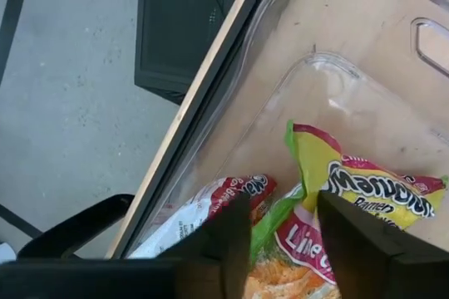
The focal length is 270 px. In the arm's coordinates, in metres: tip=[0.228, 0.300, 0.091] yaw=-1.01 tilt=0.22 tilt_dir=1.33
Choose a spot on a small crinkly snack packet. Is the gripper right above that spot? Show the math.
Small crinkly snack packet: at (291, 273)
Where the gripper would land: (291, 155)
Error right in the image ≈ 0.005 m
Error up in the image ≈ -0.037 m
Image right, in the arm's axes = (cos(yaw), sin(yaw)) = (cos(-1.01), sin(-1.01)) = (0.532, -0.847)
Image up, in the arm's axes = (-sin(yaw), cos(yaw)) = (0.847, 0.532)
Move = error right · image right + error up · image up = 0.005 · (0.532, -0.847) + (-0.037) · (0.847, 0.532) = (-0.029, -0.024) m
New position = tip + move = (0.228, 0.300) + (-0.029, -0.024) = (0.199, 0.276) m
Length of the move = √((-0.029)² + (-0.024)²) = 0.038 m
Lined up (within 0.02 m)? 0.038 ≥ 0.02, so no
